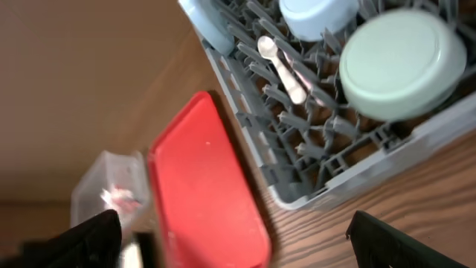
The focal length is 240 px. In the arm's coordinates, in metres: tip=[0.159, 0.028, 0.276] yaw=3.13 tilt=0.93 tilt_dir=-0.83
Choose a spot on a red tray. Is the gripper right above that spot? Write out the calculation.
Red tray: pixel (213, 230)
Going straight down, the gripper lands at: (388, 194)
Gap right in the image ≈ -0.321 m
Gap up in the image ≈ -0.085 m
Image right, in the arm's axes = (cos(yaw), sin(yaw)) = (cos(3.13), sin(3.13)) = (-1.000, 0.012)
Image up, in the arm's axes = (-sin(yaw), cos(yaw)) = (-0.012, -1.000)
Move = gap right × image right + gap up × image up = -0.321 × (-1.000, 0.012) + (-0.085) × (-0.012, -1.000) = (0.322, 0.081) m
Target = tip + move = (0.159, 0.028) + (0.322, 0.081) = (0.481, 0.109) m
Length of the move = √(0.322² + 0.081²) = 0.332 m
Lined up (within 0.02 m)? 0.332 ≥ 0.02, so no
